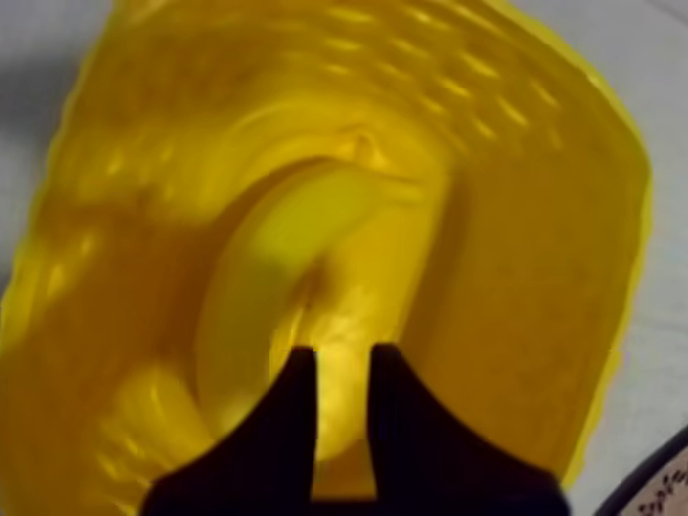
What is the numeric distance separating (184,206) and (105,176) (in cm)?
5.7

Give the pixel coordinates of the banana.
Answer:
(286, 260)

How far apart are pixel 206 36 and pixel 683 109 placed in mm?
305

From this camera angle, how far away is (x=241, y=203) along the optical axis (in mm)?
239

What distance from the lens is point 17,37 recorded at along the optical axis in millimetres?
225

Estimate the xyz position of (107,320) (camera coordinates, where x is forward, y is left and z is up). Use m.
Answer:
(0.198, 0.095, -0.025)

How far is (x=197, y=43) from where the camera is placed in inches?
6.65

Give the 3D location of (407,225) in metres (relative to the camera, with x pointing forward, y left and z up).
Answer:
(0.252, -0.030, 0.015)

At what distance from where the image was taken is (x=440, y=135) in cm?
24.5

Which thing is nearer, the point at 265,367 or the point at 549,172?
the point at 549,172

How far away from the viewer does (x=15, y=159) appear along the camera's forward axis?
0.227m

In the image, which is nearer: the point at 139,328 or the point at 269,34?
the point at 269,34

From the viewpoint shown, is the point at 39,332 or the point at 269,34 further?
the point at 269,34

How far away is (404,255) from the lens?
0.830ft

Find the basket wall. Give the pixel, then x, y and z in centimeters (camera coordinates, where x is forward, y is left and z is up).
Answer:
(532, 205), at (20.6, -7.6, 2.1)

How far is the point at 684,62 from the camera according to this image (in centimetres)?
29.7

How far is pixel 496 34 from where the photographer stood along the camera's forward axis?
163mm

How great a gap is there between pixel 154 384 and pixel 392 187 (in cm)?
14.3

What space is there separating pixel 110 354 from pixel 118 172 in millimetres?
77
